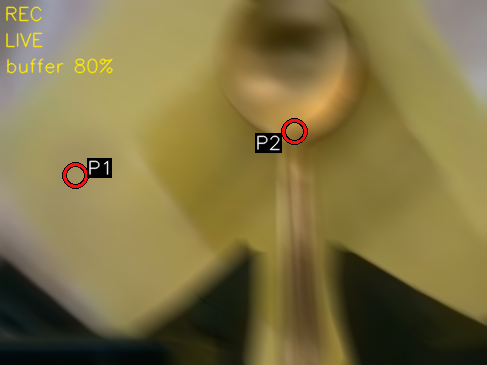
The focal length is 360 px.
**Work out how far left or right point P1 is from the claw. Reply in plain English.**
Estimate: 4.3 inches to the left.

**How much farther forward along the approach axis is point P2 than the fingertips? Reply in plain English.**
1.6 inches from the fingertips.

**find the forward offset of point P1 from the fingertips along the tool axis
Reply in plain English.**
Looks like 3.1 inches.

